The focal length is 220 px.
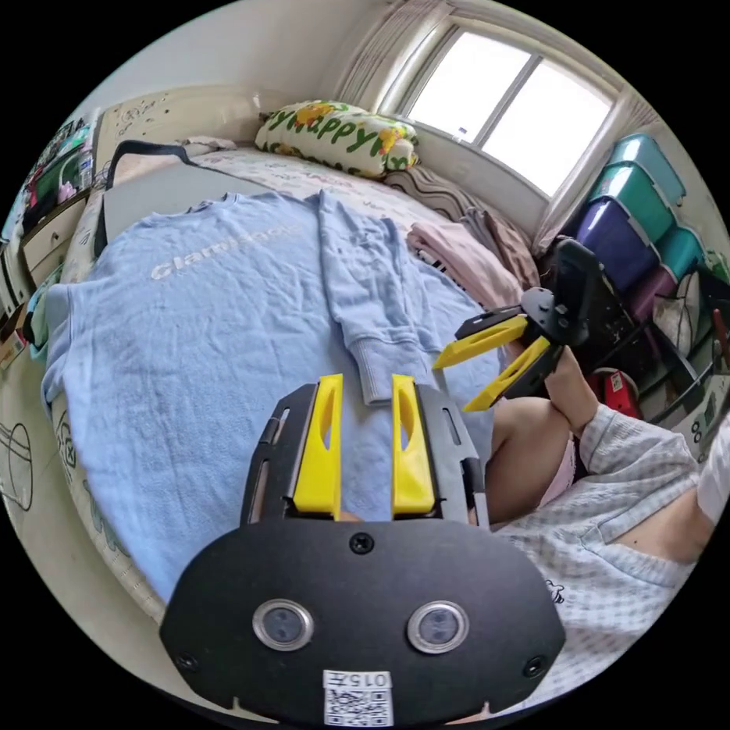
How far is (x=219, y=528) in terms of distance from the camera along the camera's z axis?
10.0 cm

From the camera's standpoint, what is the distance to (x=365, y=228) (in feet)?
1.297

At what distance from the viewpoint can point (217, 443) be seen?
13.1cm

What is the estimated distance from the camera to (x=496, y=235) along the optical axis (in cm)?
65.0

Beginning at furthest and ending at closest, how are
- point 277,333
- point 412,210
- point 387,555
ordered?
point 412,210
point 277,333
point 387,555

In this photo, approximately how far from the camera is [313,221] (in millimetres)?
373

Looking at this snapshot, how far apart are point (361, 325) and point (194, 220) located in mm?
368

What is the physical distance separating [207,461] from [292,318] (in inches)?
6.12

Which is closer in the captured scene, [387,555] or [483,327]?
[387,555]

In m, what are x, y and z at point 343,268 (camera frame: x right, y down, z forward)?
(-0.031, -0.138, 0.297)

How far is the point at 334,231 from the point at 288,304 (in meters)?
0.229

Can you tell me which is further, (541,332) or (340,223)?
(340,223)

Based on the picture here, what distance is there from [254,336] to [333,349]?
77 millimetres

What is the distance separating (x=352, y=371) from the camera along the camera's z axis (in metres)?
0.206

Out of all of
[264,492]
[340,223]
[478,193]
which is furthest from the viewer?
[478,193]

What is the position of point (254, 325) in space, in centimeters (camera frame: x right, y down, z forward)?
(-10.7, -3.8, 19.7)

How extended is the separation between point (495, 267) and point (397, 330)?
1.498 feet

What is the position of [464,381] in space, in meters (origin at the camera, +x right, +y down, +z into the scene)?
(0.124, 0.020, 0.257)

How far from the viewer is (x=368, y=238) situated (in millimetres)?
364

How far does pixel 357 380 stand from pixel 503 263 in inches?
30.39

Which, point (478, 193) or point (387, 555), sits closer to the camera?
point (387, 555)

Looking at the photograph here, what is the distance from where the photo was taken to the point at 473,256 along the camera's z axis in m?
0.485

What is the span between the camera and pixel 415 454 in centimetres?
7.5
